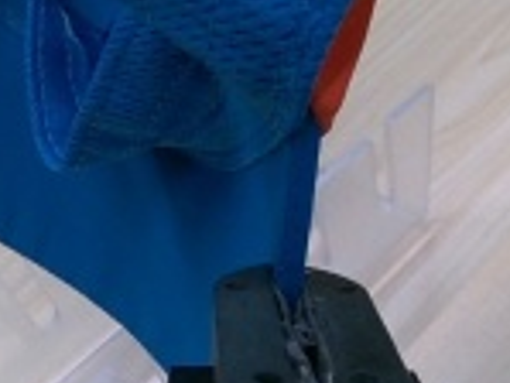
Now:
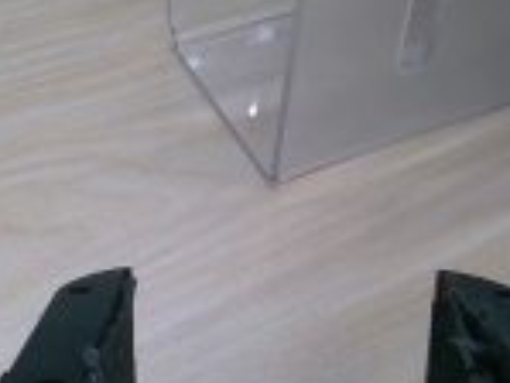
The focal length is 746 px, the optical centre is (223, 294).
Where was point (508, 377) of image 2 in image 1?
on the gripper
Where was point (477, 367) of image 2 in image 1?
on the gripper
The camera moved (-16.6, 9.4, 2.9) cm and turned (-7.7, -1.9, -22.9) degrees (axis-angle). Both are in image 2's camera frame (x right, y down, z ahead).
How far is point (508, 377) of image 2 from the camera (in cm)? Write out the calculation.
Same point in image 1: it moves with the camera, so can't triangulate
Estimated depth ≈ 8.3 cm
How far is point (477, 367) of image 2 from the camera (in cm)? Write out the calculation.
Same point in image 1: it moves with the camera, so can't triangulate
Estimated depth ≈ 8.9 cm
